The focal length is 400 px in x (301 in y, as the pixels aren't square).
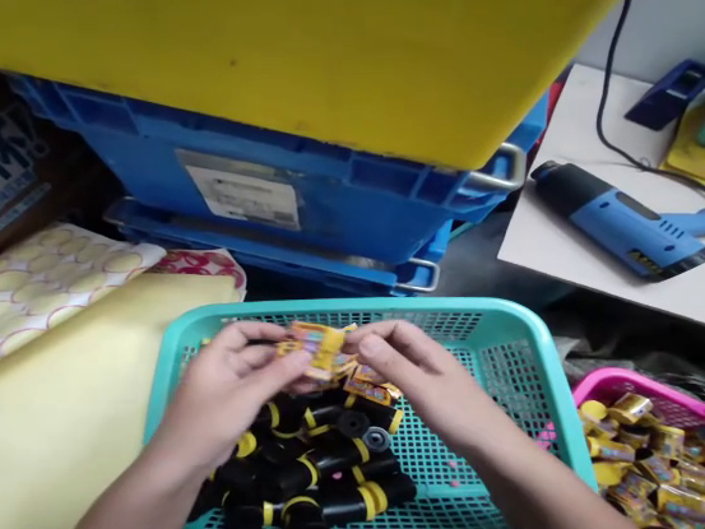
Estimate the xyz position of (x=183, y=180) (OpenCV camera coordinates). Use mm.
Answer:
(-173, -112, 408)

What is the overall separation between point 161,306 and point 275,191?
0.750ft

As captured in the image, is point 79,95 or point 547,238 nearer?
point 79,95

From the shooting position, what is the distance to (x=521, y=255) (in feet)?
1.779

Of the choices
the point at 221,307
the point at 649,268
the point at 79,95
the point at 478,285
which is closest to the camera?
the point at 79,95

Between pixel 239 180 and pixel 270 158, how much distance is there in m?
0.072

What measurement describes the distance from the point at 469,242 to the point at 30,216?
733 millimetres

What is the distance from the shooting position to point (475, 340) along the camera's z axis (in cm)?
44.2

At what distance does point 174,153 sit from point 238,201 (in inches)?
3.38

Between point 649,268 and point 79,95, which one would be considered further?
point 649,268

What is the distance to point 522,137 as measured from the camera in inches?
13.09

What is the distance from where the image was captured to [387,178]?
30.5 cm

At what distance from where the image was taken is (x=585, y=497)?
22.0 cm

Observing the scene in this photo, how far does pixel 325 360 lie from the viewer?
252mm

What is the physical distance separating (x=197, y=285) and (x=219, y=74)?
0.325 meters

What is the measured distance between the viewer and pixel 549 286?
801 mm

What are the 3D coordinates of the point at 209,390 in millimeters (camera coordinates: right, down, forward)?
(-86, 98, 222)

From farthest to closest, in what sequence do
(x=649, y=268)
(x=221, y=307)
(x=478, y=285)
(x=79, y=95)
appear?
(x=478, y=285)
(x=649, y=268)
(x=221, y=307)
(x=79, y=95)

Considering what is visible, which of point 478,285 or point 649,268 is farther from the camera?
point 478,285

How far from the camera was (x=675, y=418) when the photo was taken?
57.8 cm

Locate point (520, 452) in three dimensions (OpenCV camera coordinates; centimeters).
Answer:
(9.5, 14.1, 22.2)

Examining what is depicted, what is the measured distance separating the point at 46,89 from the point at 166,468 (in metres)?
0.353

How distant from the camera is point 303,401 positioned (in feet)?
1.193
